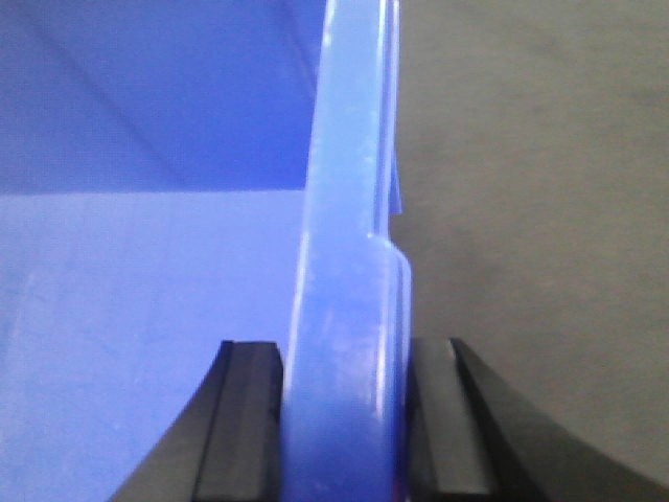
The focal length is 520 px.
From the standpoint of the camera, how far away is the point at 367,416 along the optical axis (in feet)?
0.301

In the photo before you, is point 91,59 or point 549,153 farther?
point 549,153

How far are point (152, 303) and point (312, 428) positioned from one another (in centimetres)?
23.2

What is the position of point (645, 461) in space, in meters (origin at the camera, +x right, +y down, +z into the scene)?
(0.241, 0.175, 0.401)

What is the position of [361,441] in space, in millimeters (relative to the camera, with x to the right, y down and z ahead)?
(5, 36, 91)

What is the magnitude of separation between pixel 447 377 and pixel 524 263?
44.0 centimetres

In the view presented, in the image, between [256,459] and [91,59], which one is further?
[91,59]

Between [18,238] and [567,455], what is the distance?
0.348 m

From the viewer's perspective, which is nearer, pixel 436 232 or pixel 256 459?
pixel 256 459

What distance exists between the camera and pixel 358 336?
0.096 meters

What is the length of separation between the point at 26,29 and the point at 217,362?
194 millimetres

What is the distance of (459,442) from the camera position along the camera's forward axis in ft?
0.273

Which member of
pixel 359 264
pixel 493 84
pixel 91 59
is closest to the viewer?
pixel 359 264

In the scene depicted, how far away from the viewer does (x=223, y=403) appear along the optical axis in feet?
0.302

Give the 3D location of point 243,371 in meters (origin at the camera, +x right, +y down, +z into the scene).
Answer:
(-0.017, 0.027, 0.100)

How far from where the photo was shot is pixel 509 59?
671mm

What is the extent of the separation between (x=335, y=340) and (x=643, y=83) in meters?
0.675

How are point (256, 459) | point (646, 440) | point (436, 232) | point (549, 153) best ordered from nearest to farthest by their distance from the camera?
point (256, 459), point (646, 440), point (436, 232), point (549, 153)

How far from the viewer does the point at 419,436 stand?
8.7cm

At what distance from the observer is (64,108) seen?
259 mm

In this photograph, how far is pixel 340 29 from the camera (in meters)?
0.126

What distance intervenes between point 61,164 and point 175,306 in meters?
0.105

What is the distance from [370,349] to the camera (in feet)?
0.311
